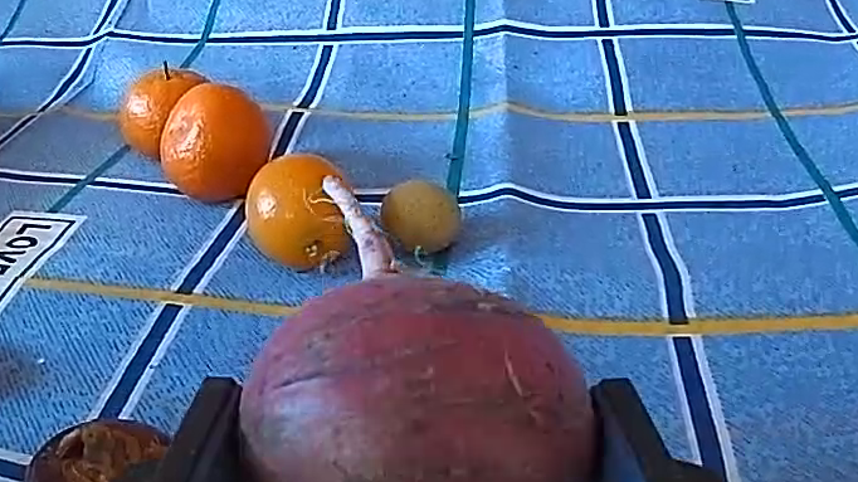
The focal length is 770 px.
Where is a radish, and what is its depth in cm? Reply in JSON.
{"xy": [419, 433], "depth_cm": 9.3}
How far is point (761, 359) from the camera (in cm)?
20.5
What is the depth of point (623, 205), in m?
0.289
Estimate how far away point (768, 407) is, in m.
0.187
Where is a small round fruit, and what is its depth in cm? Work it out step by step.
Location: (293, 223)
Endpoints: (285, 156), (304, 269)
Apparent span = sqrt((304 - 285)^2 + (269 - 156)^2) = 115 px
True span ≈ 3.8 cm
Depth = focal length * true span / apparent span = 770 * 3.8 / 115 = 25.4 cm
